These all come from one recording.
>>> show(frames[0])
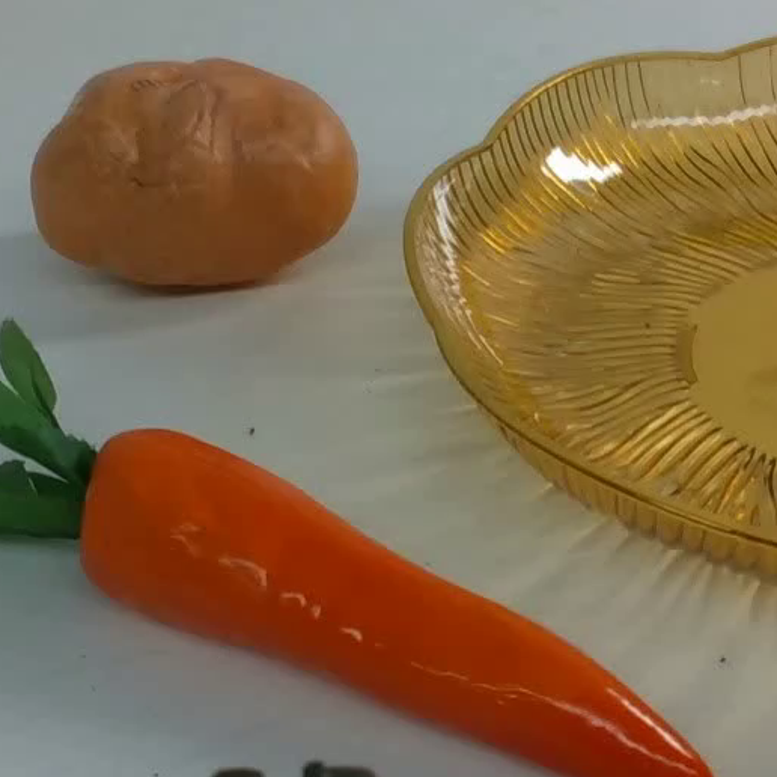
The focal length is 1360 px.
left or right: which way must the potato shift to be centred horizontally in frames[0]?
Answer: right
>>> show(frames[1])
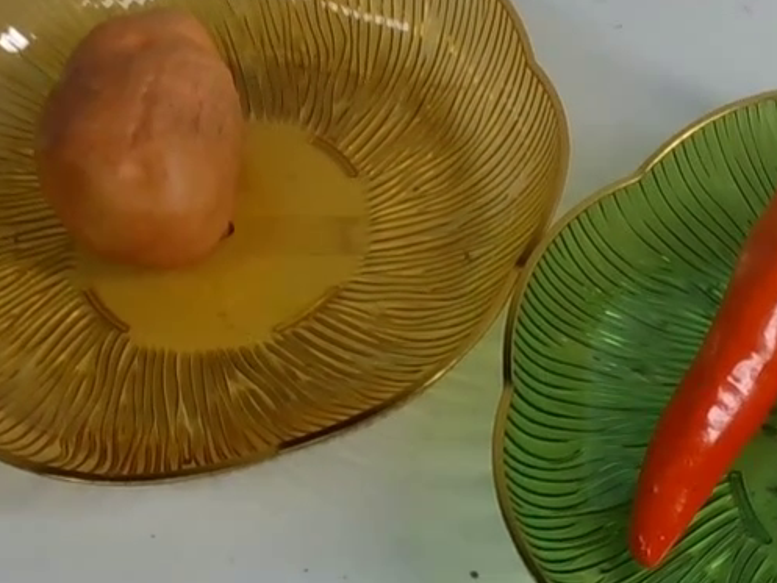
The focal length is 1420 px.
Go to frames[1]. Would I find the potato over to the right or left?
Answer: left
